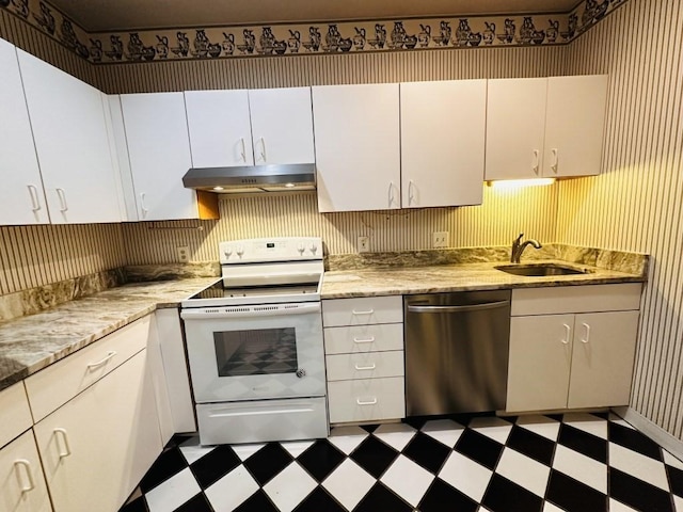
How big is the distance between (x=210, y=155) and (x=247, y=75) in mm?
692

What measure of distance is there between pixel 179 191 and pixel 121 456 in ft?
4.46

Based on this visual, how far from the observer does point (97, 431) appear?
116cm

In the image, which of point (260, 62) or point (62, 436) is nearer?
point (62, 436)

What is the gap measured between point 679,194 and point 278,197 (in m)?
2.19

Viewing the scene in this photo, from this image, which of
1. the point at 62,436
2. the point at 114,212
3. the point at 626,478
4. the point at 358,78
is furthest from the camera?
the point at 358,78

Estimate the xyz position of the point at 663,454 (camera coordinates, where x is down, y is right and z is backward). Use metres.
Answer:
(1.00, 1.62, -1.47)

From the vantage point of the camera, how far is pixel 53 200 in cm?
133

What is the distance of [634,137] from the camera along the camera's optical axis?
159 centimetres

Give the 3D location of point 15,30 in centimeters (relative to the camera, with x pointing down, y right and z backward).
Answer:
(-115, -166, -149)

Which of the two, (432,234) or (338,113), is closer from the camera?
(338,113)

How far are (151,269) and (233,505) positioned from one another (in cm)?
159

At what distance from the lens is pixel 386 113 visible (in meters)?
1.73

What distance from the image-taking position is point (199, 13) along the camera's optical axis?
180cm

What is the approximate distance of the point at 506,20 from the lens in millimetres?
1972

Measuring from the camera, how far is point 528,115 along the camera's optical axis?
1.75 metres

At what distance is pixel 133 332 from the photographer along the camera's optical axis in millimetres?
1384

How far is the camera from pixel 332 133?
1736mm

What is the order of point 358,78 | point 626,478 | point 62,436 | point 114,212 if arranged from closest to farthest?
point 62,436 → point 626,478 → point 114,212 → point 358,78

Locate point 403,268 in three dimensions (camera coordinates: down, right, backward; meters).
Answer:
(0.09, 0.46, -2.14)

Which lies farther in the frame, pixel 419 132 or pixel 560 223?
pixel 560 223

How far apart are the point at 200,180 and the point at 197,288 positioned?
2.18 ft

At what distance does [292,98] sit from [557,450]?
240 centimetres
